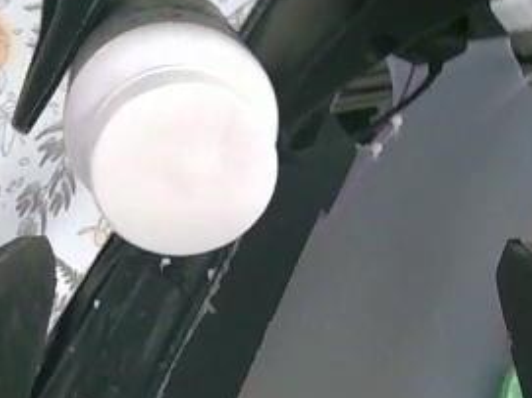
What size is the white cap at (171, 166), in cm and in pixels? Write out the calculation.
Physical size ≈ 5.1 cm
Edges: (171, 22), (171, 253)
Apparent size = 253 − 22 = 231 px
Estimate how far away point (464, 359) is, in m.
0.677
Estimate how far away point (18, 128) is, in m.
0.211
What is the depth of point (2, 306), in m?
0.123
